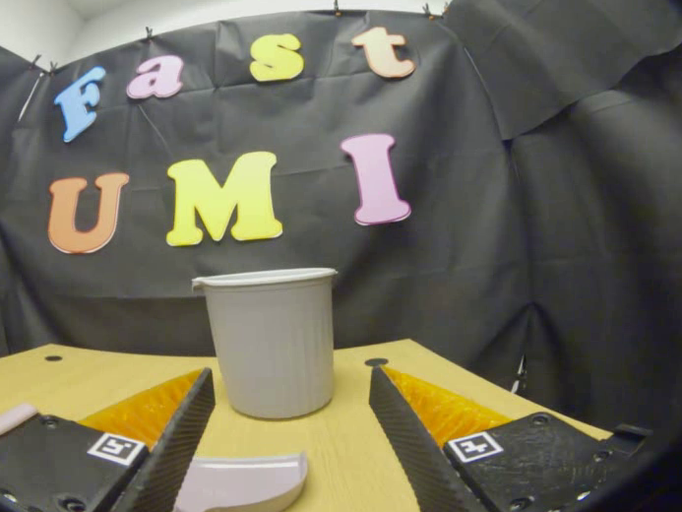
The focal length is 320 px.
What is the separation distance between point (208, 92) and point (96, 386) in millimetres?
974

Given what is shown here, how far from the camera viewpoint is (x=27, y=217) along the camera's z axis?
0.694 meters

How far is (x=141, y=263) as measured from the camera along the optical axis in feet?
2.564

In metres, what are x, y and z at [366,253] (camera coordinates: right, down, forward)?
(0.071, -0.007, 0.863)

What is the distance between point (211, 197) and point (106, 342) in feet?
2.062

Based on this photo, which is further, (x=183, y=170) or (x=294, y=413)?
(x=183, y=170)

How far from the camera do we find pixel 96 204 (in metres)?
0.755

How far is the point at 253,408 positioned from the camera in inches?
14.99

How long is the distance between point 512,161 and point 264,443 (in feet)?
3.364

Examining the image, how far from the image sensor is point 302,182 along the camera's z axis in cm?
85.3

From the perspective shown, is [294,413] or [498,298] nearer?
[294,413]

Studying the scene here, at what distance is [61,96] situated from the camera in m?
0.708

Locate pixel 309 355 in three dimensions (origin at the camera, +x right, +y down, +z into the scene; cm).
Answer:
(-3.7, 14.8, 39.3)

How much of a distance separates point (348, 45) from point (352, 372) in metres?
1.096

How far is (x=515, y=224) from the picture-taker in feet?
2.836

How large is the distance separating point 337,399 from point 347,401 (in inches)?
0.76

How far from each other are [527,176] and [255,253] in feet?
2.782

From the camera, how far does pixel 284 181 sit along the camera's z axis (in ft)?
2.783

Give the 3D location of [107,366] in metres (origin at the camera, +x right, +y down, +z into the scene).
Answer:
(-0.504, 0.301, 0.526)

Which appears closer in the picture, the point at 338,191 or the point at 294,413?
the point at 294,413

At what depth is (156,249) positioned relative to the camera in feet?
2.594
